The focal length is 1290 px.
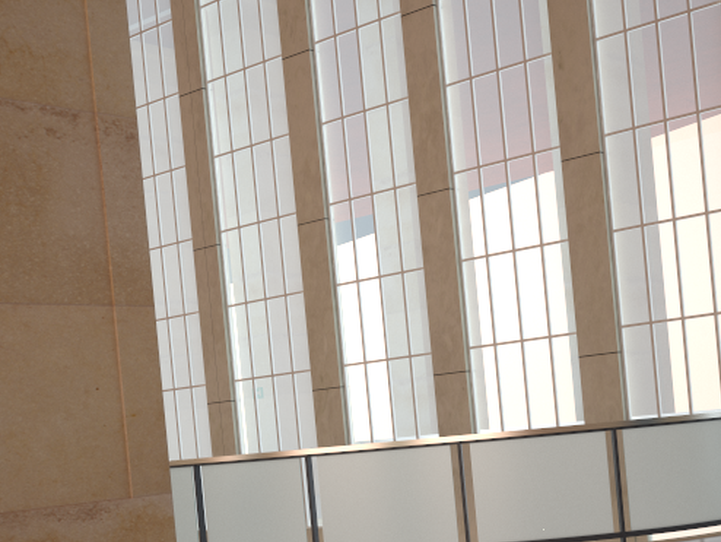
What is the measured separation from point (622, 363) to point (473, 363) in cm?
325

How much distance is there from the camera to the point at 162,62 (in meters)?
30.9

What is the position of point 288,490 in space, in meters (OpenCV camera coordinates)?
(-1.09, 3.28, 19.19)

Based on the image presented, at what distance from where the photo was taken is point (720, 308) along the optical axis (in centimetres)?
2144

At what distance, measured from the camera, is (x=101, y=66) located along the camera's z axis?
47.3 feet

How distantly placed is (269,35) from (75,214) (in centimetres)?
1548

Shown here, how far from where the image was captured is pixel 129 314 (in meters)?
14.1

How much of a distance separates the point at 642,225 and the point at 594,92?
2513 millimetres

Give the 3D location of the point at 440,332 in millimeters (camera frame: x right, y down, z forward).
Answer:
(1543, 1190, 25096)

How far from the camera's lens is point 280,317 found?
28163mm

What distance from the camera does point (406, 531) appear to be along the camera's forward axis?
1822cm

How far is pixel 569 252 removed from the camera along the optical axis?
23.2m

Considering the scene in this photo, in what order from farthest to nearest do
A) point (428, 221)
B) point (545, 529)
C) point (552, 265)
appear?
point (428, 221)
point (552, 265)
point (545, 529)

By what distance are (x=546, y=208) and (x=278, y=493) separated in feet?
25.8

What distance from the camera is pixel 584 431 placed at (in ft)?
58.7

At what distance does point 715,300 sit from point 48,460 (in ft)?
40.9

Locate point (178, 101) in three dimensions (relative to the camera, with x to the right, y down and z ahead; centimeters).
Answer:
(-416, -382, 3053)

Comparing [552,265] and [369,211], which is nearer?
[552,265]

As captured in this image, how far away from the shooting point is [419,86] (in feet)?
84.2

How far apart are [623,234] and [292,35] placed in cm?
902

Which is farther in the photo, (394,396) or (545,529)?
(394,396)

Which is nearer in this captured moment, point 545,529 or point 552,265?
point 545,529

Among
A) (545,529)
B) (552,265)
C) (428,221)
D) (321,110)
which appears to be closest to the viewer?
(545,529)
